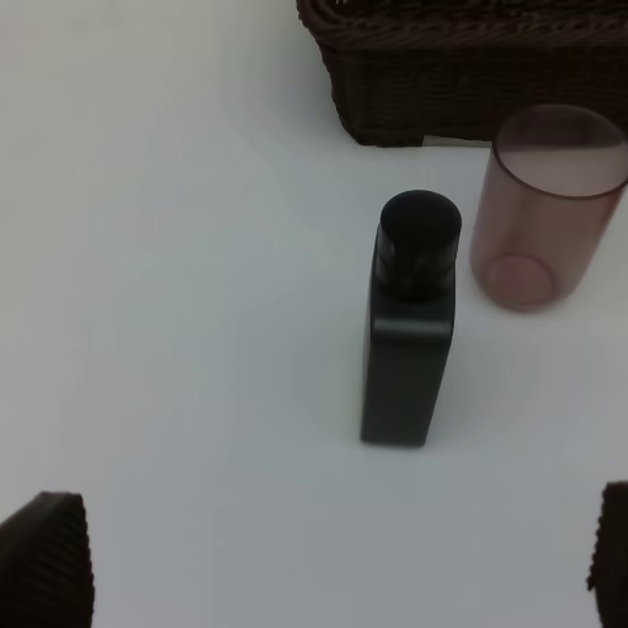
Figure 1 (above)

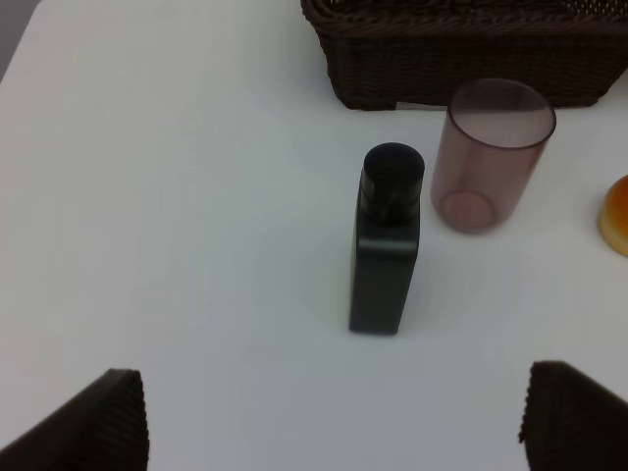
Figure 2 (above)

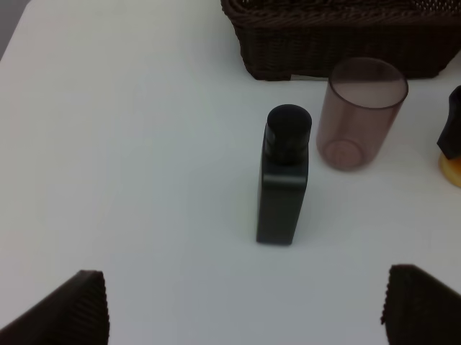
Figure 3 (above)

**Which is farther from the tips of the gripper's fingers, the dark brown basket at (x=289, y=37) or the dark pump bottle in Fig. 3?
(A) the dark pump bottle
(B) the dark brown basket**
(B) the dark brown basket

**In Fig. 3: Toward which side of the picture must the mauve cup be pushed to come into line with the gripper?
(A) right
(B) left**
(B) left

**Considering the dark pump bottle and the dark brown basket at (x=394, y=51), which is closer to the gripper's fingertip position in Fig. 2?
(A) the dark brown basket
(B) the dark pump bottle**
(B) the dark pump bottle

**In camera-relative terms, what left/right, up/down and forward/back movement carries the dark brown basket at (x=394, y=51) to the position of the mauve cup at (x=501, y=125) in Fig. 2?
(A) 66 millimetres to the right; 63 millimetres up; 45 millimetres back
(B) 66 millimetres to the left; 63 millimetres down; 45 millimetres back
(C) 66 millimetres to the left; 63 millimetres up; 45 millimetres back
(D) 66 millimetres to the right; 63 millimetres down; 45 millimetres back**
(D) 66 millimetres to the right; 63 millimetres down; 45 millimetres back

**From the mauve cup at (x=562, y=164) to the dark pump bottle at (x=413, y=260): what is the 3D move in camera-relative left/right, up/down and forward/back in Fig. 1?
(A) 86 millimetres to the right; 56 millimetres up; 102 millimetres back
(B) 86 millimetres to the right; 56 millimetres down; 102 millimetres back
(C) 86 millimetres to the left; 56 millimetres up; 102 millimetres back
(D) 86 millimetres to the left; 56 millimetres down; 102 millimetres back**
(D) 86 millimetres to the left; 56 millimetres down; 102 millimetres back

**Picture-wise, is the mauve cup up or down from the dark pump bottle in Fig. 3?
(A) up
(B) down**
(A) up

